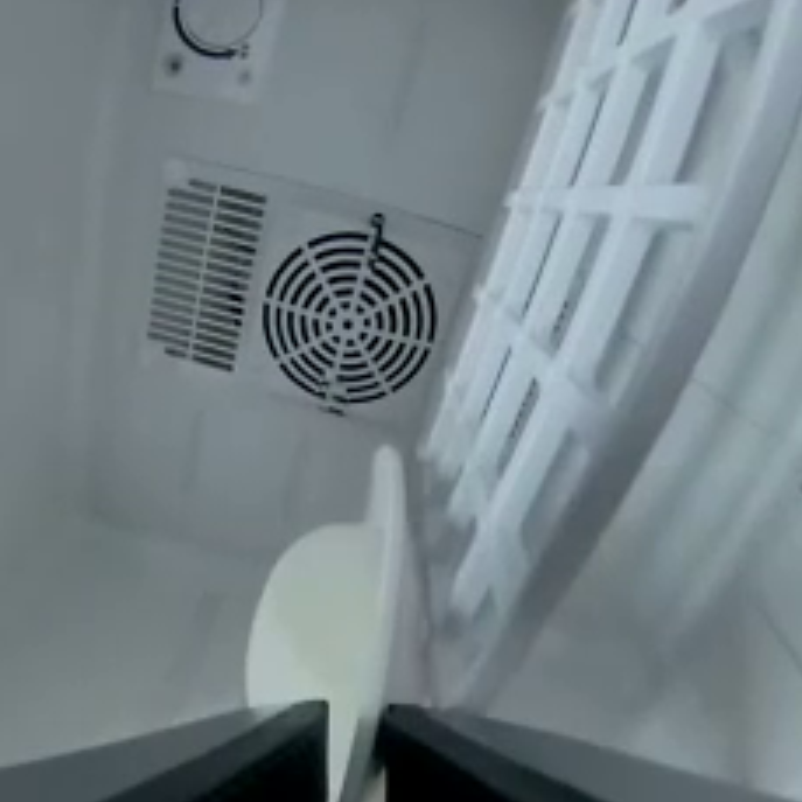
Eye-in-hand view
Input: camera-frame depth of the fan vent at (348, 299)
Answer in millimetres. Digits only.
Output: 234
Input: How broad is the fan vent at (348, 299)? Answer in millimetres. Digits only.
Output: 79
